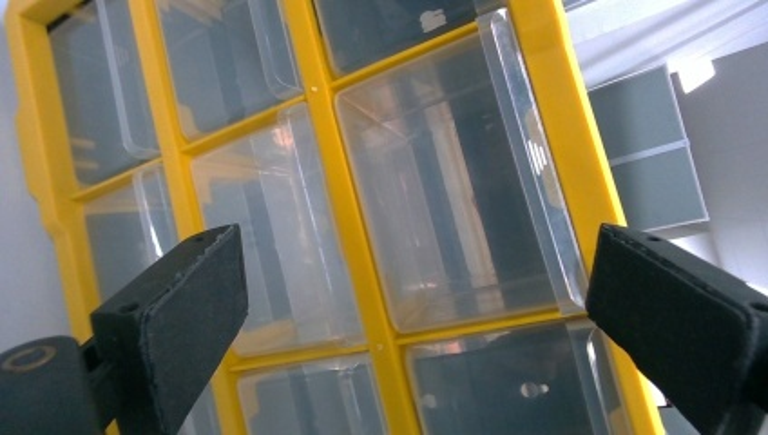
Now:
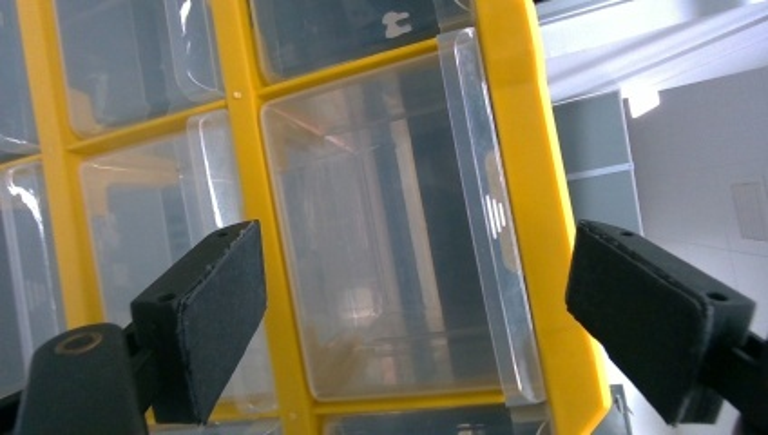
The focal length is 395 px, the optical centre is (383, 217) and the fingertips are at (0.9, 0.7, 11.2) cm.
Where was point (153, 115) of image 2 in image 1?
[232, 120]
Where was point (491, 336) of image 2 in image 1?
[542, 255]
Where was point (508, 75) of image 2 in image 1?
[537, 42]
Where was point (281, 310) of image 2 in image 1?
[364, 264]
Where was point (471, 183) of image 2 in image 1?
[514, 131]
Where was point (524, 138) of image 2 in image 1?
[557, 92]
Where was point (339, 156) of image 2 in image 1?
[394, 140]
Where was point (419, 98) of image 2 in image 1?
[455, 82]
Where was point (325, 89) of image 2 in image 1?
[384, 77]
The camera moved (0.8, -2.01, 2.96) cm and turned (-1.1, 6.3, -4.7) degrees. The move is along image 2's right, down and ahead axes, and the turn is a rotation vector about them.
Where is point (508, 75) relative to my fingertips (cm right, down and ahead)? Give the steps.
Same point in image 1: (537, 42)
Lens distortion: small
With the camera's turn undone = (537, 42) rotated by (1.1, -6.3, 4.7) degrees = (503, 51)
Parallax in y = 51 - 75 = -24 px
Pixels from centre = 51 - 217 = -166 px
Depth = (focal length · move down - pixels from centre · move ahead) / parallax = (395 · (-2.01) - (-166) · 2.96) / (-24) = (-793.95 - (-491.36)) / (-24) = -302.59 / (-24) = 12.6 cm
Right of the camera = (x - centre x) · depth / focal length = (508 - 383) · 12.6 / 395 = 4.0 cm
Down from the camera = (y - centre y) · depth / focal length = (75 - 217) · 12.6 / 395 = -4.5 cm
From the fingertips = (right, down, depth) - fingertips = (4.0, -4.5, 12.6) - (0.9, 0.7, 11.2) = (3.1, -5.2, 1.4) cm
Would the fingertips close on that exact spot? no
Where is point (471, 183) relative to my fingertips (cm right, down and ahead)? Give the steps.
Same point in image 1: (514, 131)
Lens distortion: small
With the camera's turn undone = (514, 131) rotated by (1.1, -6.3, 4.7) degrees = (474, 135)
Parallax in y = 135 - 183 = -48 px
Pixels from centre = 135 - 217 = -82 px
Depth = (focal length · move down - pixels from centre · move ahead) / parallax = (395 · (-2.01) - (-82) · 2.96) / (-48) = (-793.95 - (-242.72)) / (-48) = -551.23 / (-48) = 11.5 cm
Right of the camera = (x - centre x) · depth / focal length = (471 - 383) · 11.5 / 395 = 2.6 cm
Down from the camera = (y - centre y) · depth / focal length = (183 - 217) · 11.5 / 395 = -1.0 cm
From the fingertips = (right, down, depth) - fingertips = (2.6, -1.0, 11.5) - (0.9, 0.7, 11.2) = (1.7, -1.7, 0.3) cm
Would the fingertips close on that exact spot? maybe
